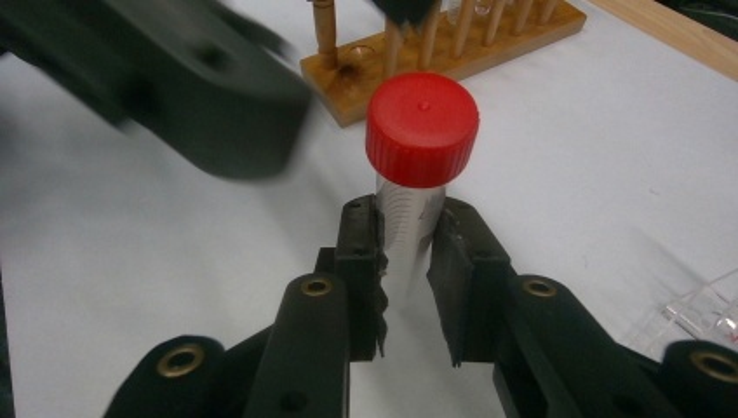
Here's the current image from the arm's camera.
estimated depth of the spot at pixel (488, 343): 8 cm
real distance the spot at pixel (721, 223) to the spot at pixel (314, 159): 25 cm
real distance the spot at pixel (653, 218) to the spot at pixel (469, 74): 16 cm
